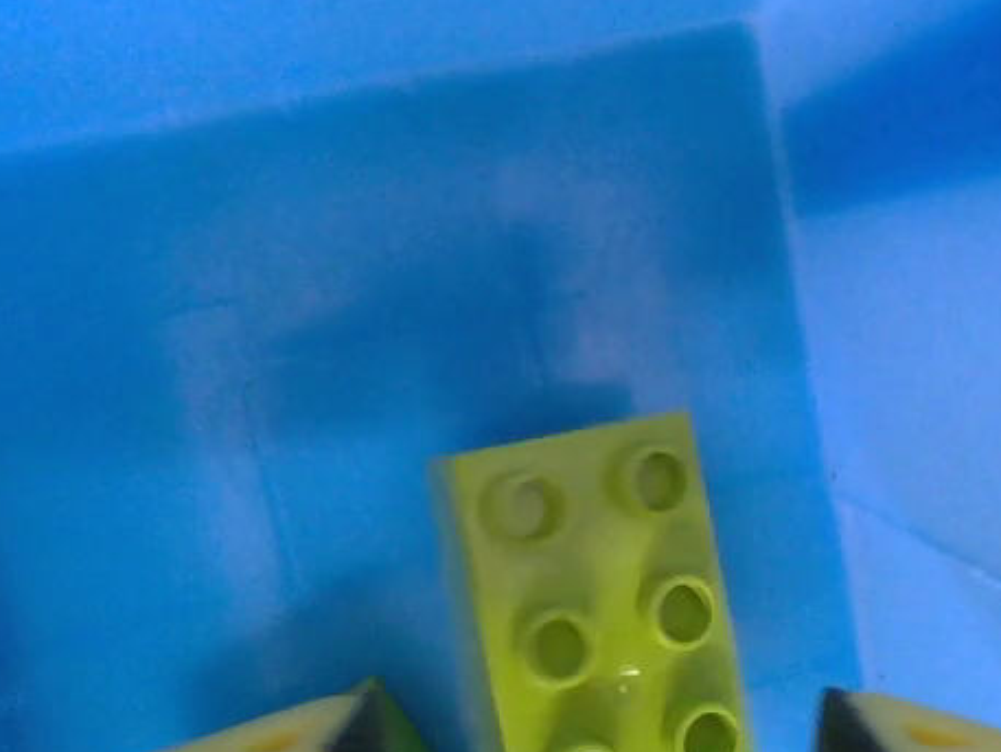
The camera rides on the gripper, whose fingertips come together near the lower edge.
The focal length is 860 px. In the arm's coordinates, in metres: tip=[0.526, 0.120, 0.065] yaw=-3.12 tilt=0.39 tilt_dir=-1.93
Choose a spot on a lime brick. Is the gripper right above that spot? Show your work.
Lime brick: at (607, 654)
Spot straight below the gripper: (584, 695)
Gap right in the picture ≈ 0.003 m
Gap up in the picture ≈ 0.004 m
Picture right, in the arm's axes = (cos(yaw), sin(yaw)) = (cos(-3.12), sin(-3.12)) = (-1.000, -0.022)
Picture up, in the arm's axes = (-sin(yaw), cos(yaw)) = (0.022, -1.000)
Move = gap right · picture right + gap up · picture up = 0.003 · (-1.000, -0.022) + 0.004 · (0.022, -1.000) = (-0.003, -0.004) m
New position = tip + move = (0.526, 0.120) + (-0.003, -0.004) = (0.523, 0.116) m
Length of the move = √((-0.003)² + (-0.004)²) = 0.005 m
Lined up (within 0.02 m)? 0.005 < 0.02, so yes
